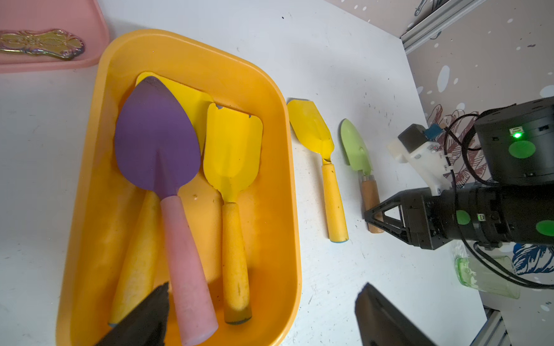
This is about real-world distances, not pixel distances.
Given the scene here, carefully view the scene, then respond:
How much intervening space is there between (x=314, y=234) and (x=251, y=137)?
15.2 cm

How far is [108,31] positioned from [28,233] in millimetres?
191

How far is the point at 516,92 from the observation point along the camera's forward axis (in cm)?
52.1

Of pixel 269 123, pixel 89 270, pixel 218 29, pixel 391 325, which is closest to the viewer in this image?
pixel 391 325

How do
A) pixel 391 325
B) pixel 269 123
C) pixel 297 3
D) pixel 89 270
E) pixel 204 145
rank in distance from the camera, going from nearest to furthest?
pixel 391 325 → pixel 89 270 → pixel 204 145 → pixel 269 123 → pixel 297 3

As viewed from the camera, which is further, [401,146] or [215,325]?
[401,146]

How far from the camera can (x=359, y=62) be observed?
0.478 meters

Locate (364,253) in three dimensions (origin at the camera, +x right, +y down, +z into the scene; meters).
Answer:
(0.137, 0.118, 0.343)

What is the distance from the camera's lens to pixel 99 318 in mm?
146

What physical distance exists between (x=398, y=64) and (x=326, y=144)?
44.6 centimetres

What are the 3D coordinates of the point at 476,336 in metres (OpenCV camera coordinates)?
(0.419, 0.324, 0.473)

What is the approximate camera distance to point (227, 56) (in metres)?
0.204

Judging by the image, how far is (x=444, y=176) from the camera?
28.6cm

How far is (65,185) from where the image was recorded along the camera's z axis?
165mm

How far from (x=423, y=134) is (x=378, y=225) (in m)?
0.135

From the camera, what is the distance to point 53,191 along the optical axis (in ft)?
0.524

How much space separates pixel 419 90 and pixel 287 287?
0.729 m

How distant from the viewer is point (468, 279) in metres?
0.478

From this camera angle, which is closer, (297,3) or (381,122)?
(297,3)

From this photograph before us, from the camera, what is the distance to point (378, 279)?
1.136 feet

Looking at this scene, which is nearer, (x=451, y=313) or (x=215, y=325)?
(x=215, y=325)

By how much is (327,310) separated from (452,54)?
70.8 cm

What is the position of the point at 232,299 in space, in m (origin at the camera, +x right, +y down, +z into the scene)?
(-0.041, 0.106, 0.188)
